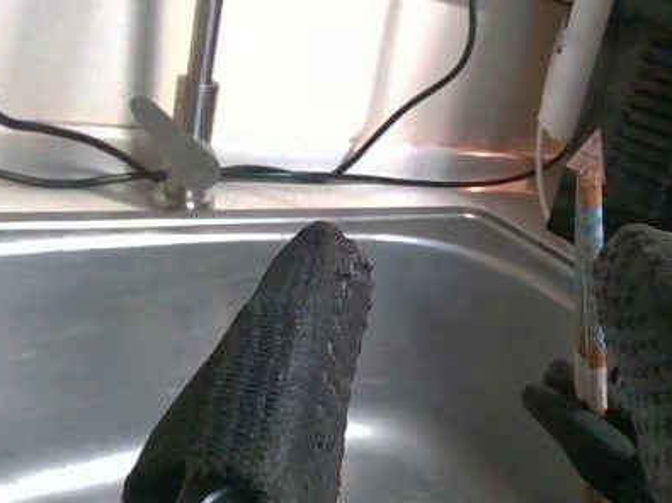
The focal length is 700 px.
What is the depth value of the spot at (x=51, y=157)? 19.0 in
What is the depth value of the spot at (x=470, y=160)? 26.8 in
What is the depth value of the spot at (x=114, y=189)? 19.5 in
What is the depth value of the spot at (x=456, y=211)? 23.4 in
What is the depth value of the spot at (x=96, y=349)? 17.9 in
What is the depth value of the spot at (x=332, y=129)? 23.6 in
